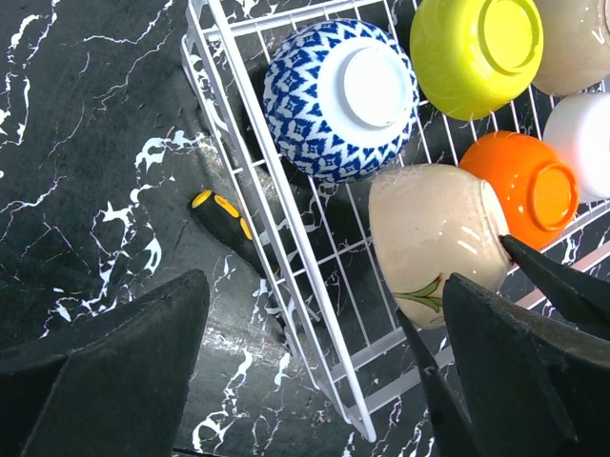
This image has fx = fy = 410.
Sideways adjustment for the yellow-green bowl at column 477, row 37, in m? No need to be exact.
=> Right 0.11 metres
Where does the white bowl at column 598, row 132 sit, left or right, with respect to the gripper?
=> Right
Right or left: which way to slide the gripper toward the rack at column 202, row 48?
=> Left
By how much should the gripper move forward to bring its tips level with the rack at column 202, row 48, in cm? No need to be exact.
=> 12 centimetres
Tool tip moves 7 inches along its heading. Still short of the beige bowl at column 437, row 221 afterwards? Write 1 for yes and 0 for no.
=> 0
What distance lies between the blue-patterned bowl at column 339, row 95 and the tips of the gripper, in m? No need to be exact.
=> 0.14 metres
